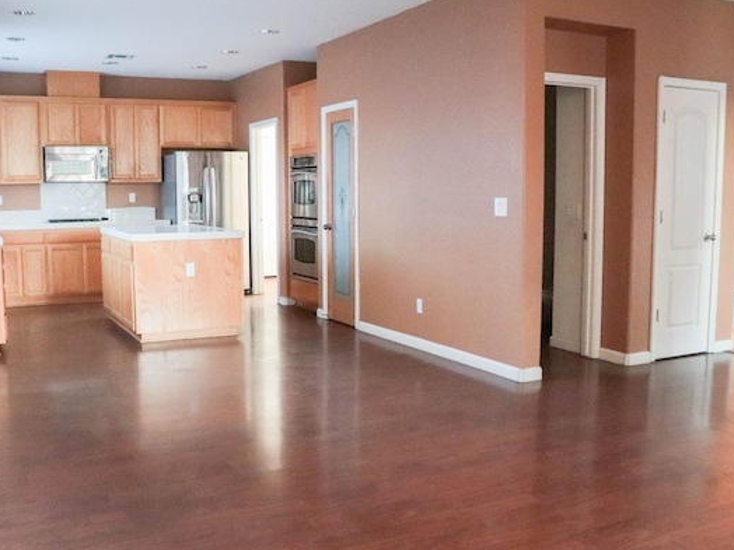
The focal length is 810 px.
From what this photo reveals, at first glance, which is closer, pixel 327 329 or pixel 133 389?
pixel 133 389

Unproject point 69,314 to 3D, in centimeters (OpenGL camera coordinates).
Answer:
(-304, -40, -816)

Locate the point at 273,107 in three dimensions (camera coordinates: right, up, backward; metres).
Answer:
(-1.03, 1.85, -8.91)

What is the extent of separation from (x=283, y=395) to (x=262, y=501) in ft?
5.55

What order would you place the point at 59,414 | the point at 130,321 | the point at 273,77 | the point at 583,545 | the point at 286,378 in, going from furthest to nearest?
the point at 273,77 → the point at 130,321 → the point at 286,378 → the point at 59,414 → the point at 583,545

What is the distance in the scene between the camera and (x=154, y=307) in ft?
21.7

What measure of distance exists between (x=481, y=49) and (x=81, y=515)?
3.89 meters

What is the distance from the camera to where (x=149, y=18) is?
6.48 m

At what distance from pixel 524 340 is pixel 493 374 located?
14.4 inches

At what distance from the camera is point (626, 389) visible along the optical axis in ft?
16.7

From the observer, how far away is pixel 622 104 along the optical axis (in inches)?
225

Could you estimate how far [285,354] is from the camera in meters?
6.14

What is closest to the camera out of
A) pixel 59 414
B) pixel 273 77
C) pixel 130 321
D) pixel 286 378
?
pixel 59 414

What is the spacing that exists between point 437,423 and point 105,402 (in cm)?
198

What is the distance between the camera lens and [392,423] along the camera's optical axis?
435 centimetres

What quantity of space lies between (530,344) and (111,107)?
20.4 feet

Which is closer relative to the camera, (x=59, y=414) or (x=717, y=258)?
(x=59, y=414)

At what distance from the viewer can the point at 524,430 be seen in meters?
4.24

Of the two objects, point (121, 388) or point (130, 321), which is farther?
point (130, 321)

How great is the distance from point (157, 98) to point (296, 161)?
250 centimetres

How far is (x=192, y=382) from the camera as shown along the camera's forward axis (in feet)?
17.3

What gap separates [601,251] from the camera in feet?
19.5

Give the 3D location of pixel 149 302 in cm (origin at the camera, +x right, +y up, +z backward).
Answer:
(-179, -23, -659)
